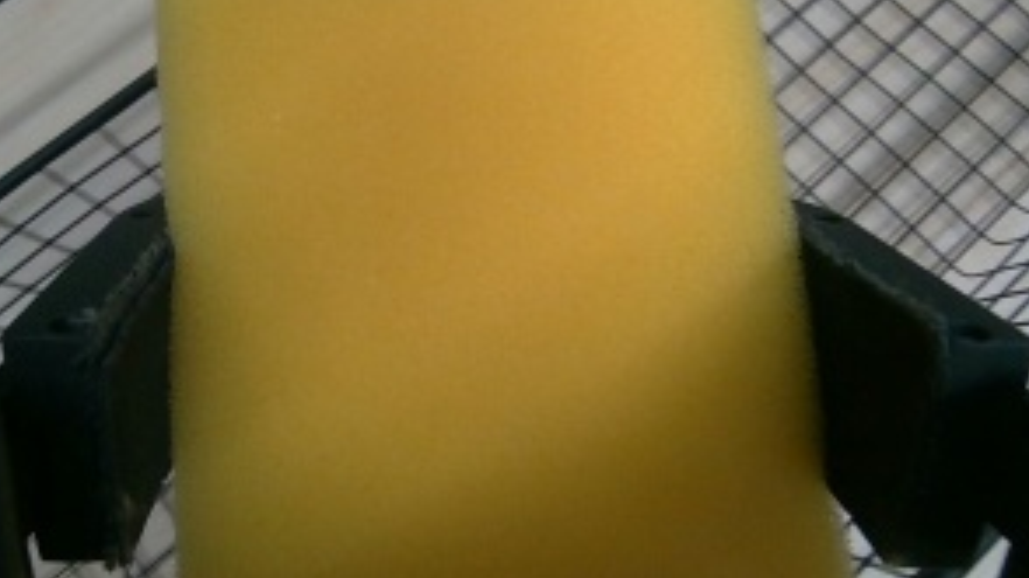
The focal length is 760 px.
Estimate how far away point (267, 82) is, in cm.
8.5
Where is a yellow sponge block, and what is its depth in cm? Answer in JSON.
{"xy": [495, 376], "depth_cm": 8.0}
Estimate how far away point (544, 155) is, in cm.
8.3
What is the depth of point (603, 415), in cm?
7.9
